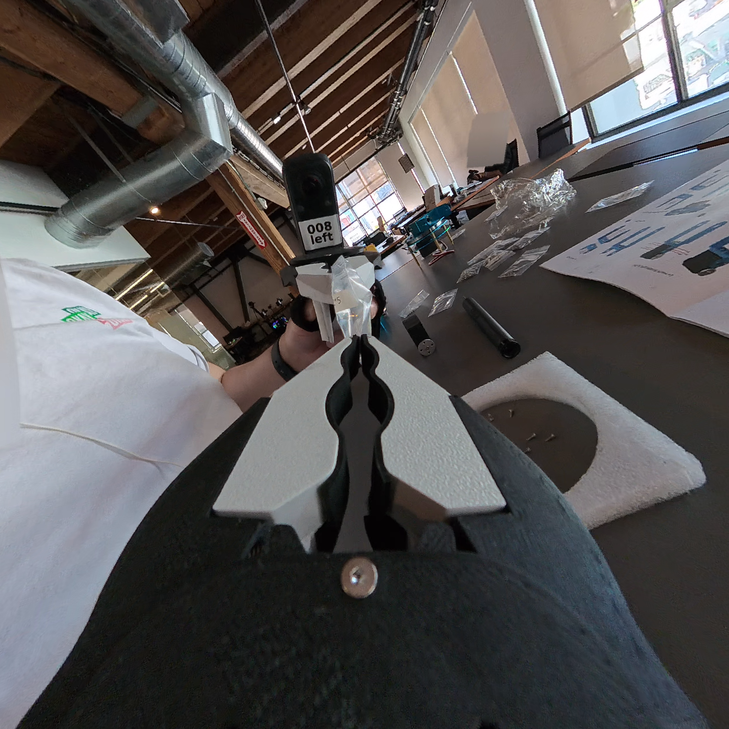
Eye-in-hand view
[INFO] farthest of the spot at pixel 583,427 and the spot at pixel 143,210: the spot at pixel 143,210
[INFO] distance between the spot at pixel 126,194 and the spot at pixel 560,3: 507.6 cm
[INFO] the spot at pixel 54,661 → the spot at pixel 7,680 length: 1.5 cm
[INFO] the spot at pixel 560,3 camera depth: 345.5 cm
[INFO] the spot at pixel 54,661 depth value: 14.5 cm
[INFO] proximity winner the spot at pixel 126,194 vs the spot at pixel 7,680: the spot at pixel 7,680
